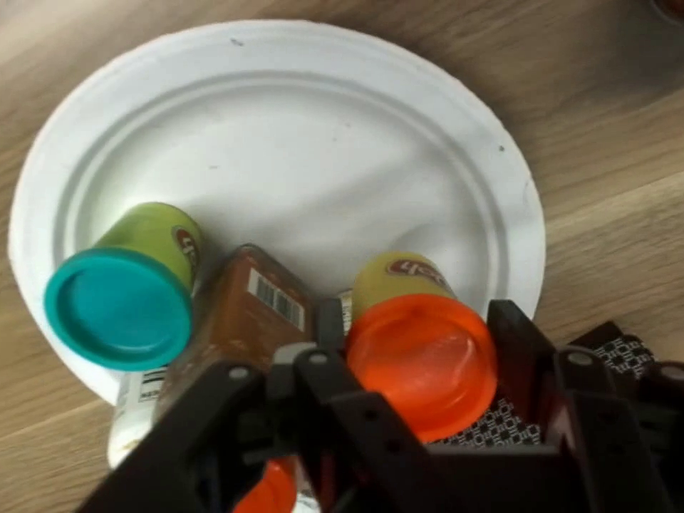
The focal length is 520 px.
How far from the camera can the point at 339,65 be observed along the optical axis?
17.2cm

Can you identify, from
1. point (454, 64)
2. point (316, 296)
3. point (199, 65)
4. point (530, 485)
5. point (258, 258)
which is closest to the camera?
point (530, 485)

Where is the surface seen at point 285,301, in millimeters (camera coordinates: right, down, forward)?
(-23, 19, 214)

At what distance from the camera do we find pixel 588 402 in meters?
0.102

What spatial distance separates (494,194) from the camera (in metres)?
0.202

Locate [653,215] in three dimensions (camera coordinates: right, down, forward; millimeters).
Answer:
(132, -17, 228)

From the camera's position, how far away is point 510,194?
201 millimetres

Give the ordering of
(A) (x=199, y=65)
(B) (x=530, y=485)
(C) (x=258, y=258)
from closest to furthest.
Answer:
(B) (x=530, y=485), (A) (x=199, y=65), (C) (x=258, y=258)

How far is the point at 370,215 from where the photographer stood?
0.223m

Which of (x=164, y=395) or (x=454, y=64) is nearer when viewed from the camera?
(x=164, y=395)

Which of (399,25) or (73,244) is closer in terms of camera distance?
(399,25)

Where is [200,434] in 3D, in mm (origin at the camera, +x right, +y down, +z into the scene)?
(-26, 33, 95)

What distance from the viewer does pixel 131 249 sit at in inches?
7.00

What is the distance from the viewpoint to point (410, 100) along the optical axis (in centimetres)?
17.9

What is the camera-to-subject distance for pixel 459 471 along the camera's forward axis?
91 millimetres

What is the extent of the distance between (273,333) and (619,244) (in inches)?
6.21

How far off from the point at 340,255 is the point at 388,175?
1.69 inches

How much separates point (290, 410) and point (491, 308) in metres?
0.078

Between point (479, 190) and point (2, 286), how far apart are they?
21.9cm

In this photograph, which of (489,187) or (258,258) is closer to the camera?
(489,187)

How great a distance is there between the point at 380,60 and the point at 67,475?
304 millimetres

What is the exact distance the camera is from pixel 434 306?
160 mm

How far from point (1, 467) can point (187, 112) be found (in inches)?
10.26
